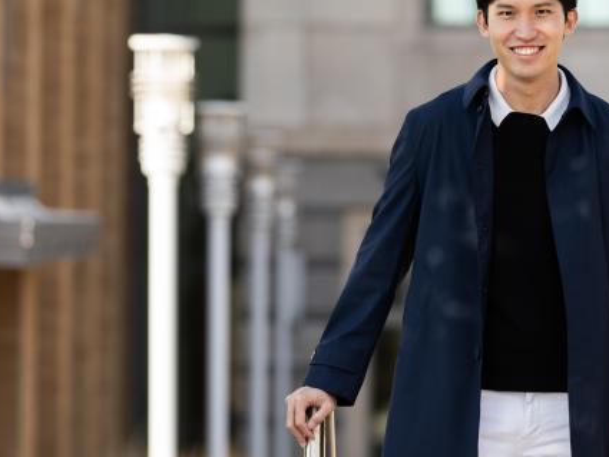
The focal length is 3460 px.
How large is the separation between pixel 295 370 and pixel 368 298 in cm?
2510

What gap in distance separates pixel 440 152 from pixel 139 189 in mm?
28681

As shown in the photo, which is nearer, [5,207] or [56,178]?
[5,207]

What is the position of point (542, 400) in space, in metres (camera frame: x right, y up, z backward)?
(0.52, -0.37, -7.53)

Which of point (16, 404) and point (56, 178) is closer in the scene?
point (16, 404)

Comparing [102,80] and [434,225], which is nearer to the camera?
[434,225]

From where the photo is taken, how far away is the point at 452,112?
7706mm

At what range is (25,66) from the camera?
958 inches

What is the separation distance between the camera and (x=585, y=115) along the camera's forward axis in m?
7.68

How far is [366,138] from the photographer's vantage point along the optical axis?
3287cm

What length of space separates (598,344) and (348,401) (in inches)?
21.9

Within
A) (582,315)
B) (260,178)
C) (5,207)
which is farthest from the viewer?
(260,178)

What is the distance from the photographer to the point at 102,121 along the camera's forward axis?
32972 mm

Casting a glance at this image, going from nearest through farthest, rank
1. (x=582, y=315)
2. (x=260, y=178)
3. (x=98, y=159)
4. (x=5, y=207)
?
(x=582, y=315) → (x=5, y=207) → (x=260, y=178) → (x=98, y=159)

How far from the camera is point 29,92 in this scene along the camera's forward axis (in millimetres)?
24240

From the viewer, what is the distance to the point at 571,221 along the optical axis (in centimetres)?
754

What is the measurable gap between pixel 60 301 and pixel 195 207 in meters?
9.47

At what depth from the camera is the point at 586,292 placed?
7491mm

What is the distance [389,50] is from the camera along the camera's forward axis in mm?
33000

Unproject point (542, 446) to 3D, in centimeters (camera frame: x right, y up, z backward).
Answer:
(52, -47, -751)

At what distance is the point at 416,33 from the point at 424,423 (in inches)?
1015

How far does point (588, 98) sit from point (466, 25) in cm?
2577

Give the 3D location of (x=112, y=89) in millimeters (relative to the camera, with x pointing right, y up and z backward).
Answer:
(-1888, 1367, -33976)
